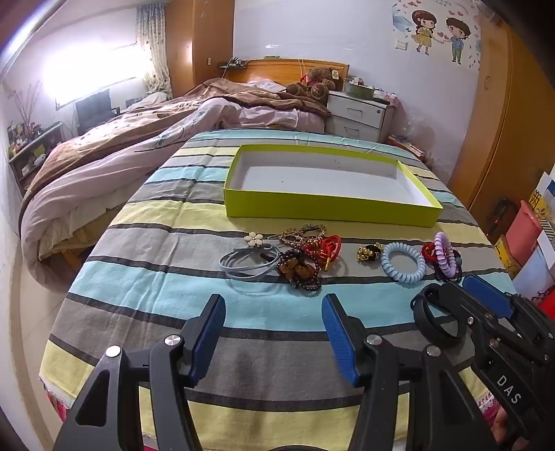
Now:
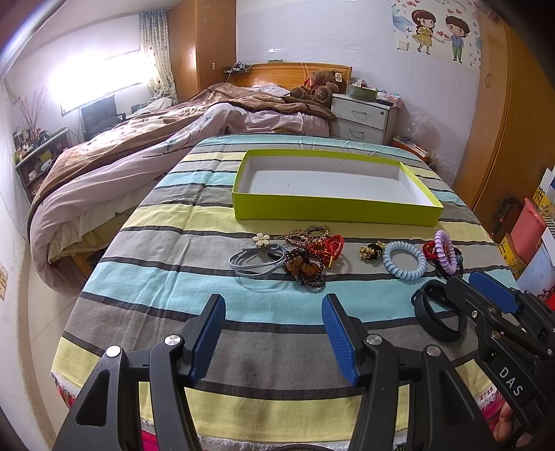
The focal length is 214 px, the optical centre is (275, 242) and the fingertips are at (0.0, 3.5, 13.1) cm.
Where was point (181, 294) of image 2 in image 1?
[168, 296]
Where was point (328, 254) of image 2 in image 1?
[324, 256]
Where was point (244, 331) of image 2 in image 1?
[235, 337]
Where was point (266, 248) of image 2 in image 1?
[258, 248]
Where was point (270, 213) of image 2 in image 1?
[263, 210]
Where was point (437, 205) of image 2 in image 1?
[436, 205]
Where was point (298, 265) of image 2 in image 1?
[293, 268]
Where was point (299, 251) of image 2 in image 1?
[294, 252]
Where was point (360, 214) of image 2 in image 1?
[357, 213]
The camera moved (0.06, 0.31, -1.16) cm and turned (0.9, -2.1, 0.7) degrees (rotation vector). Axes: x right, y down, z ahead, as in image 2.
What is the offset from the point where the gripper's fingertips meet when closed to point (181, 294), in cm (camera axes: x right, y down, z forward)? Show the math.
Match in image 1: (168, 296)
Lens distortion: too large to triangulate
Estimated depth: about 17.0 cm
Right of the camera: about -8.2 cm
Down from the camera: about 4.5 cm
From the fingertips = (right, down, depth) - fingertips = (-8.2, 4.5, 17.0) - (0.0, 3.5, 13.1) = (-8.2, 1.0, 3.9) cm
Would the fingertips close on that exact spot? no
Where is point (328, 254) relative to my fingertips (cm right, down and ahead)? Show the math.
Match in image 1: (324, 256)
Lens distortion: small
Corrected for the turn = (324, 256) rotated by (-0.9, 2.1, -0.7) degrees = (333, 259)
Parallax in x = 333 - 328 = 5 px, too small to triangulate
Estimated depth: about 18.9 cm
Right of the camera = (x - centre x) * depth / focal length = (328 - 275) * 18.9 / 214 = 4.7 cm
Down from the camera = (y - centre y) * depth / focal length = (254 - 242) * 18.9 / 214 = 1.1 cm
From the fingertips = (right, down, depth) - fingertips = (4.7, 1.1, 18.9) - (0.0, 3.5, 13.1) = (4.7, -2.4, 5.8) cm
Would the fingertips close on that exact spot? no
